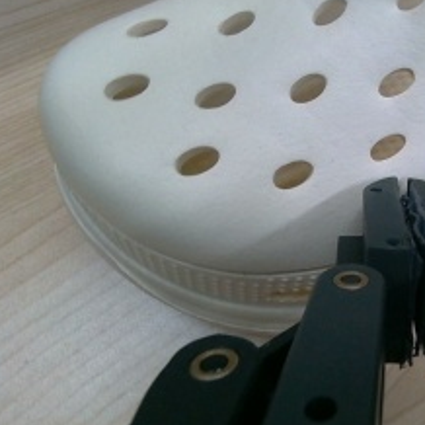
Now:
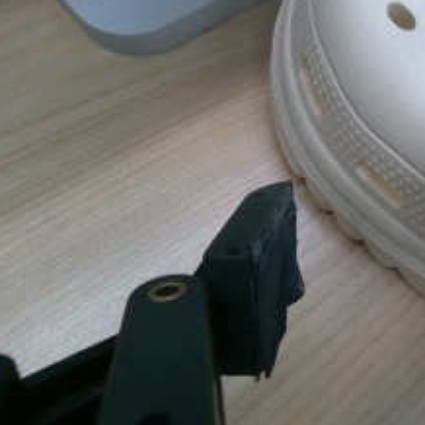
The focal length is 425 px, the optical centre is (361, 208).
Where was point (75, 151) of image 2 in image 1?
[6, 48]
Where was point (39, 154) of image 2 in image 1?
out of view
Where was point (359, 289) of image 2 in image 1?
hidden
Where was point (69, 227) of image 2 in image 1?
out of view
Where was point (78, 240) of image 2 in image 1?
out of view
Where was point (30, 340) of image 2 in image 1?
out of view
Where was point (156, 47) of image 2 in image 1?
out of view
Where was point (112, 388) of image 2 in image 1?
on the gripper
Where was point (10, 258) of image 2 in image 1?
out of view
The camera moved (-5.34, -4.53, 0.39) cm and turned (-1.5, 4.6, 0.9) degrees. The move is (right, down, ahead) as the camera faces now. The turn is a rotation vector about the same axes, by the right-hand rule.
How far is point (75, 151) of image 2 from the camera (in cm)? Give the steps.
In image 1: (6, 48)
Lens distortion: small
With the camera's turn undone = (6, 48) rotated by (1.5, -4.6, -0.9) degrees = (-63, 29)
Shift in x = -63 - 75 = -138 px
Pixels from centre = -63 - 361 = -424 px
Depth = (focal length * move right - pixels from centre * move ahead) / shift = (425 * (-5.34) - (-424) * 0.39) / (-138) = (-2269.5 - (-165.36)) / (-138) = -2104.14 / (-138) = 15.2 cm
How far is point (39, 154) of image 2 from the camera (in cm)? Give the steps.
In image 1: out of view, so can't triangulate
Depth ~ 14.7 cm
